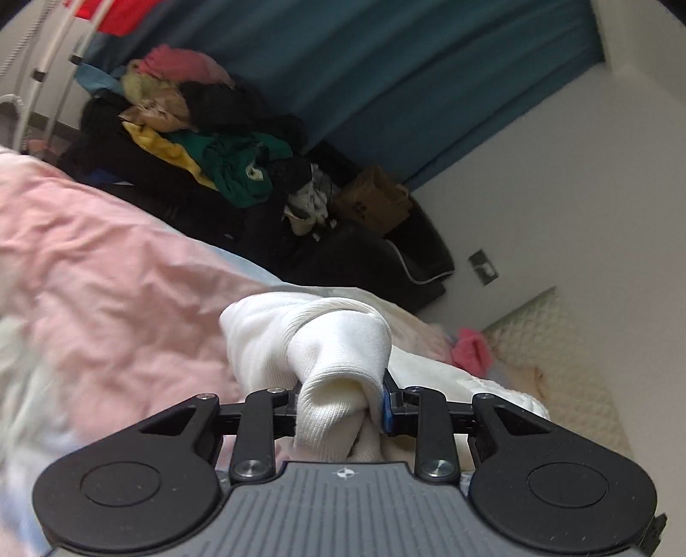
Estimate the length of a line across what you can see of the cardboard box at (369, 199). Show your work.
Physical size ≈ 30.7 cm
Opposite edges: (348, 183), (401, 223)
Size in pixels = sqrt((401 - 348)^2 + (223 - 183)^2) = 66 px
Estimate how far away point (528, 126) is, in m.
1.372
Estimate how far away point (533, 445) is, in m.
0.062
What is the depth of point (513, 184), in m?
1.384
